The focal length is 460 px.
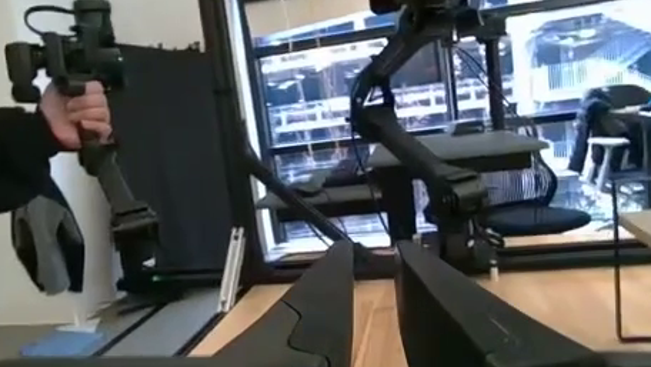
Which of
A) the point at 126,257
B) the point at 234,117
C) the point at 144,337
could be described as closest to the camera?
the point at 144,337

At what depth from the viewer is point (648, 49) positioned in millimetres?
3456

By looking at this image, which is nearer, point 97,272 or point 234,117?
point 234,117

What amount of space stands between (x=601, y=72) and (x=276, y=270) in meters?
3.61

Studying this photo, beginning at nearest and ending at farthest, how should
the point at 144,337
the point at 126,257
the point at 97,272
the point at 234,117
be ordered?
the point at 144,337 < the point at 234,117 < the point at 126,257 < the point at 97,272

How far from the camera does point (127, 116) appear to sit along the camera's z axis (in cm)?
336.5

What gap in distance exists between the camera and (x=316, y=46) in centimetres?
396.2

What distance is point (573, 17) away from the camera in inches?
139.01

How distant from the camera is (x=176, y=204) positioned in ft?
11.05

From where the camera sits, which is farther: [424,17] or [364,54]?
[364,54]

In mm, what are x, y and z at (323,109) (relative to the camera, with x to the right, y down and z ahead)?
(-18, -651, 4065)

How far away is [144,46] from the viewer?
129.88 inches

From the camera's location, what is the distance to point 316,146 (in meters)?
4.13

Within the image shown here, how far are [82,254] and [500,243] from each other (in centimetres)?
280.4

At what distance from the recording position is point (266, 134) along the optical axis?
164.81 inches

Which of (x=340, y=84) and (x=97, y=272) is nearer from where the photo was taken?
(x=97, y=272)

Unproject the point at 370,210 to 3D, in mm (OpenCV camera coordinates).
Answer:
(125, 75, 1291)

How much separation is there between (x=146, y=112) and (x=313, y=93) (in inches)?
55.52

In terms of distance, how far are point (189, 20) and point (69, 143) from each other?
2.94 meters

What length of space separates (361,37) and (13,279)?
3.21 metres

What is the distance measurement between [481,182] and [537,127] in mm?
3277

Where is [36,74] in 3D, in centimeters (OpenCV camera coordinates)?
(-48.4, -18.2, 77.6)

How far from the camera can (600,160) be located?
3.40 metres
